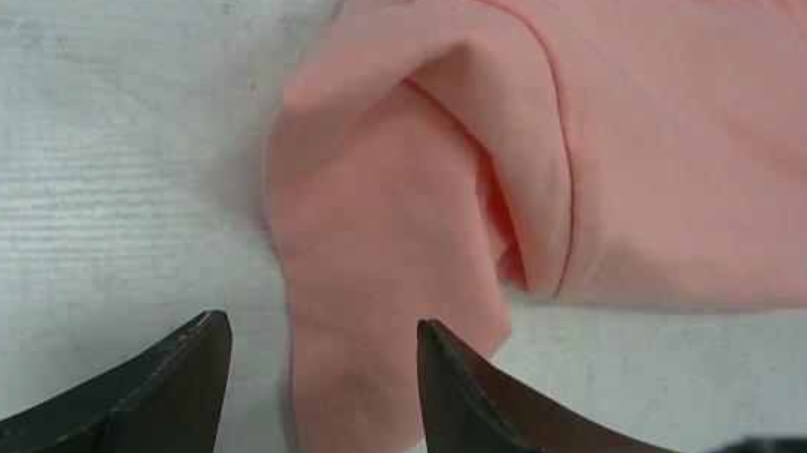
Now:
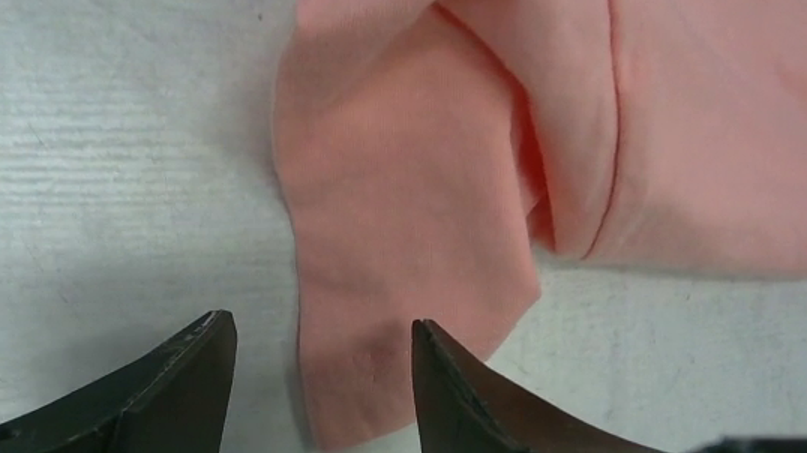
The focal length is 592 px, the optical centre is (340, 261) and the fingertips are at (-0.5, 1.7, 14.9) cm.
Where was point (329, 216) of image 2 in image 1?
[316, 264]
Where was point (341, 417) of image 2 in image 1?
[332, 450]
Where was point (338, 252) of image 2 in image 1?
[325, 296]
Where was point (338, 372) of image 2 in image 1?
[328, 407]
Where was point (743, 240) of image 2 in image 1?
[699, 275]
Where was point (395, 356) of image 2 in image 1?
[381, 391]
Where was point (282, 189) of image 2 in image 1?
[274, 241]
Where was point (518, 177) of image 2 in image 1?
[486, 226]
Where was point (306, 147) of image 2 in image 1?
[295, 203]
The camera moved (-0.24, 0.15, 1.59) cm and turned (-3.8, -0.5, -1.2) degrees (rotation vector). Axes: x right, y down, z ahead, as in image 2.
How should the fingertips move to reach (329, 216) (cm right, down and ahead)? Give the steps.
Match in image 1: (316, 264)
Lens distortion: small
Without the rotation = (316, 264) rotated by (3.8, 0.5, 1.2) degrees = (321, 224)
Disparity in x = 321 - 329 = -8 px, too small to triangulate
Depth ≈ 16.9 cm
Right of the camera = (x - centre x) * depth / focal length = (329 - 340) * 16.9 / 592 = -0.3 cm
Down from the camera = (y - centre y) * depth / focal length = (216 - 261) * 16.9 / 592 = -1.3 cm
From the fingertips = (right, down, depth) - fingertips = (-0.3, -1.3, 16.9) - (-0.5, 1.7, 14.9) = (0.2, -3.0, 2.0) cm
Between the fingers? no
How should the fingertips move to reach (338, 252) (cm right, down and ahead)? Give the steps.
Match in image 1: (325, 296)
Lens distortion: small
Without the rotation = (325, 296) rotated by (3.8, 0.5, 1.2) degrees = (330, 256)
Disparity in x = 330 - 338 = -8 px, too small to triangulate
Depth ≈ 17.0 cm
Right of the camera = (x - centre x) * depth / focal length = (338 - 340) * 17.0 / 592 = -0.1 cm
Down from the camera = (y - centre y) * depth / focal length = (252 - 261) * 17.0 / 592 = -0.3 cm
From the fingertips = (right, down, depth) - fingertips = (-0.1, -0.3, 17.0) - (-0.5, 1.7, 14.9) = (0.4, -2.0, 2.1) cm
Between the fingers? no
